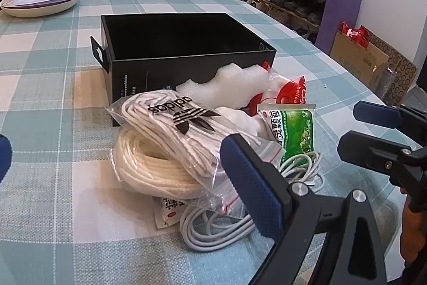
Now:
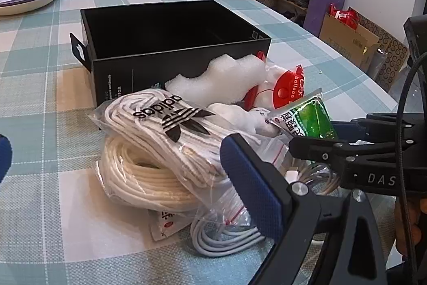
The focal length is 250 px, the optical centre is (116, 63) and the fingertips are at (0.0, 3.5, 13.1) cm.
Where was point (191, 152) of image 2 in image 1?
[198, 144]
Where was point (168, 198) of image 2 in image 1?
[174, 185]
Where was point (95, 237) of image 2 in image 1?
[102, 221]
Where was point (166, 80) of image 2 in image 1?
[177, 84]
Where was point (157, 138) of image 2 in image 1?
[168, 130]
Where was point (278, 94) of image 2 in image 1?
[280, 102]
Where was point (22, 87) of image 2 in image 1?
[42, 84]
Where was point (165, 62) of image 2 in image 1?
[177, 67]
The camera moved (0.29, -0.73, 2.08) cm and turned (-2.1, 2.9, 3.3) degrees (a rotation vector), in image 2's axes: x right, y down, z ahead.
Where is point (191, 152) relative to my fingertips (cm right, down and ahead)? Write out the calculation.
Match in image 1: (198, 144)
Lens distortion: noticeable, but triangulation still works here
Corrected for the turn = (198, 144) rotated by (2.1, -2.9, -3.3) degrees = (188, 128)
Shift in y = 128 − 152 = -24 px
Pixels from centre = 128 − 63 = 65 px
Depth = (focal length × move down − pixels from centre × move ahead) ÷ shift = (250 × (-0.73) − 65 × 2.08) ÷ (-24) = (-182.5 − 135.2) ÷ (-24) = -317.7 ÷ (-24) = 13.2 cm
Right of the camera ≈ 4.3 cm
Down from the camera ≈ 5.1 cm
Offset = (right, down, depth) − fingertips = (4.3, 5.1, 13.2) − (0.0, 3.5, 13.1) = (4.3, 1.6, 0.1) cm
Between the fingers? maybe
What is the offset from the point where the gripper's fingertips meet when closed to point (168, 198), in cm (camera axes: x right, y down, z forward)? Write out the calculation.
Match in image 1: (174, 185)
Lens distortion: too large to triangulate
Depth ≈ 12.8 cm
Right of the camera ≈ 3.0 cm
Down from the camera ≈ 7.9 cm
Offset = (right, down, depth) − fingertips = (3.0, 7.9, 12.8) − (0.0, 3.5, 13.1) = (3.0, 4.4, -0.3) cm
Between the fingers? no
